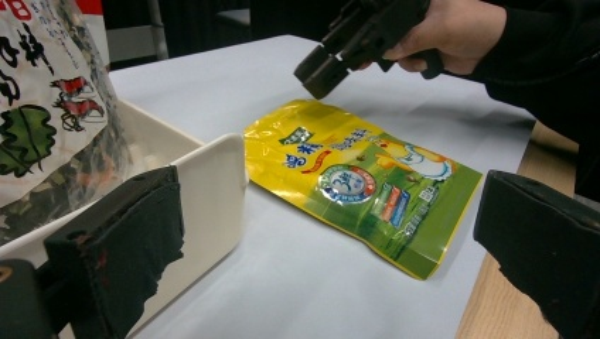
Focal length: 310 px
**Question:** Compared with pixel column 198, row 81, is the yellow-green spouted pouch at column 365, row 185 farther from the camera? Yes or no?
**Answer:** No.

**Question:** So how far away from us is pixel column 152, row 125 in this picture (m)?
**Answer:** About 0.226 m.

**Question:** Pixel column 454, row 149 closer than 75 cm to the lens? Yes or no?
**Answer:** Yes.

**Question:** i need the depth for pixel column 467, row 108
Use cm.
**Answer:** About 41.3 cm.

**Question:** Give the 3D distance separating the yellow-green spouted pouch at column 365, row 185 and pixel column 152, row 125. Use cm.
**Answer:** About 16.4 cm.

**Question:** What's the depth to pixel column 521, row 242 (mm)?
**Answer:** About 75 mm.

